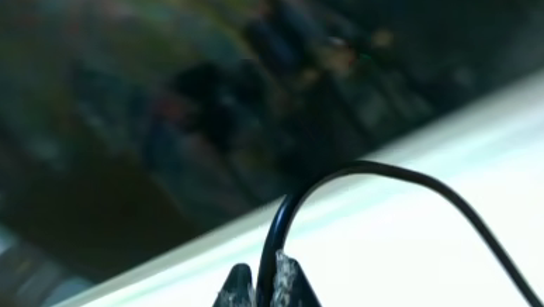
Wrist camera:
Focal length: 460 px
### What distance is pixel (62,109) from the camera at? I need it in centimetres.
Its depth is about 91.8 cm.

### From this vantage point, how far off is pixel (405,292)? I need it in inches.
About 22.2 in from the camera.

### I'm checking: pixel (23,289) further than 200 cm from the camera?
no

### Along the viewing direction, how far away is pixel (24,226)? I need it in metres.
1.016 m or so.

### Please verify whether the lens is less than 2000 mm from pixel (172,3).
yes

